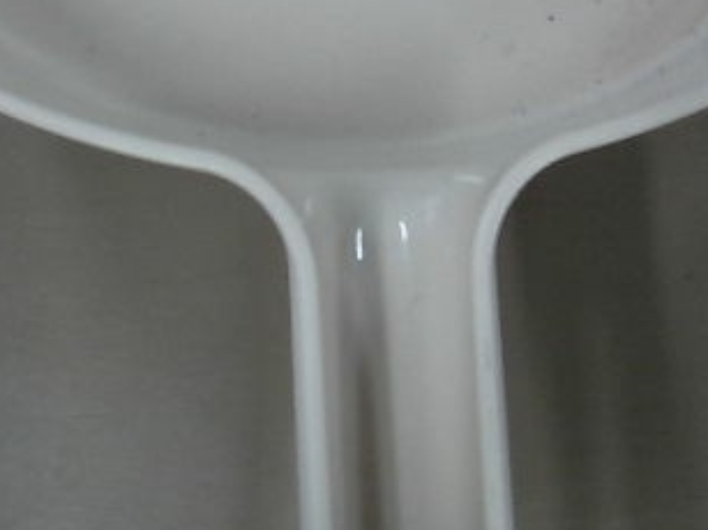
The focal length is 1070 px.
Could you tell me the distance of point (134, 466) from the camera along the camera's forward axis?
1.004ft

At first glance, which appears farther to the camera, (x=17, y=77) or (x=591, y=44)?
(x=591, y=44)

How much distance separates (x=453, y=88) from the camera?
22.7 cm

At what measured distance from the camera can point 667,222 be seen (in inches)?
12.20

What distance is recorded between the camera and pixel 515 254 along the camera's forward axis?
1.015ft

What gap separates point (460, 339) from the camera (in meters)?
0.157

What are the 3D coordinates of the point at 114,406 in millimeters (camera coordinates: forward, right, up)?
(306, -69, -41)

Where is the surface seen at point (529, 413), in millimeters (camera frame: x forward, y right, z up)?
(307, 50, -43)

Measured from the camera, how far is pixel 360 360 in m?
0.158

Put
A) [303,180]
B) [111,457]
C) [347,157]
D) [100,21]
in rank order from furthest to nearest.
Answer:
[111,457] > [100,21] > [347,157] > [303,180]

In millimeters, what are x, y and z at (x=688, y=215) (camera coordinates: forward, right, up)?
(310, 95, 14)

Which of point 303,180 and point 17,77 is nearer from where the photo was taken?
point 303,180

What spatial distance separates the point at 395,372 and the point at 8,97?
0.081 meters

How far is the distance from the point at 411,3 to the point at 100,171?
11.7 cm

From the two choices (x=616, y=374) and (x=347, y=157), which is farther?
(x=616, y=374)

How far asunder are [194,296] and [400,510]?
16.6cm

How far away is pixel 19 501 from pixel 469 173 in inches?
7.86

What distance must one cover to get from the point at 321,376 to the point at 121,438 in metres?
0.168

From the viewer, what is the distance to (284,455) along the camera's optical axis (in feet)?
1.005

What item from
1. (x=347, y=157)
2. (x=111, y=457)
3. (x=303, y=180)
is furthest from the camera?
(x=111, y=457)

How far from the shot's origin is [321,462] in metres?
0.151

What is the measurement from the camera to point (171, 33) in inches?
8.93

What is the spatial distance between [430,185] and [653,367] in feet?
0.549
